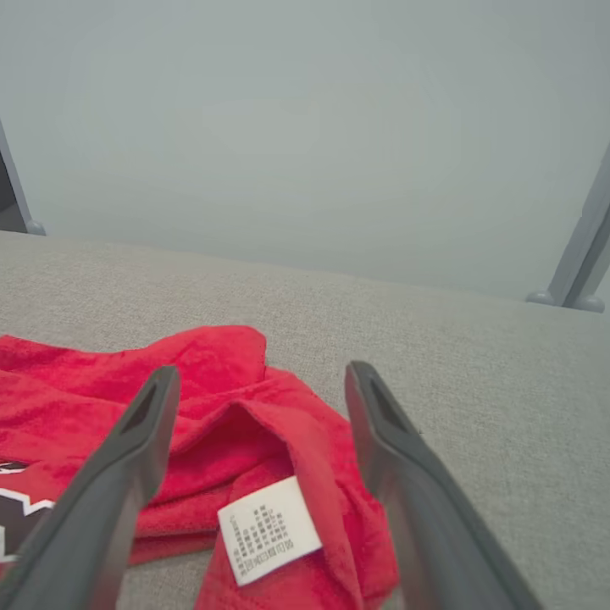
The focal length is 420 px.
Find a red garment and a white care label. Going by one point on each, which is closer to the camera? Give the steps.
Red garment: pixel (13, 405), depth ≈ 21.0 cm
White care label: pixel (266, 524), depth ≈ 14.3 cm
Depths: 14.3 < 21.0
Closer to the camera: white care label
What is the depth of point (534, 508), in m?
0.191
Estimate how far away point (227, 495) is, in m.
0.170
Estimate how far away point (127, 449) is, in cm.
7.9
